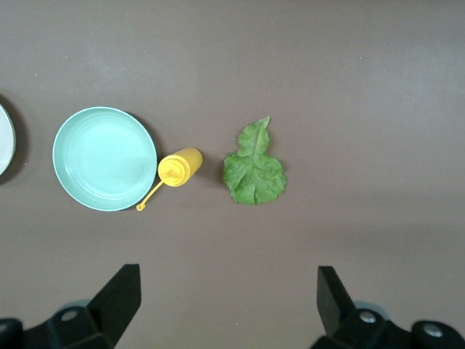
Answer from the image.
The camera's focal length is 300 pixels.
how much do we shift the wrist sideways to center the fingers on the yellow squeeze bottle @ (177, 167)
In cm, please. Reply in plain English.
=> Relative to the jaws, the side-to-side position of the yellow squeeze bottle @ (177, 167) is 9.3 cm to the left.
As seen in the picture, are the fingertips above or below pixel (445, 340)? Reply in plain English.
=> The fingertips appear above pixel (445, 340) in the picture.
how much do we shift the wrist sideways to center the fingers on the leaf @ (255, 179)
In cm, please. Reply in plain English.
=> Relative to the jaws, the side-to-side position of the leaf @ (255, 179) is 2.2 cm to the right.
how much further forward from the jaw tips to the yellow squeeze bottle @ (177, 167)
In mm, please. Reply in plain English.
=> Depth-wise, along the approach, the yellow squeeze bottle @ (177, 167) lies in front of the fingers by 275 mm.
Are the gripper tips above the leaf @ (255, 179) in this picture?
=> No.
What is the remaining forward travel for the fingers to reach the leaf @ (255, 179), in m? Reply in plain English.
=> The axial distance from the jaws to the leaf @ (255, 179) is 0.413 m.
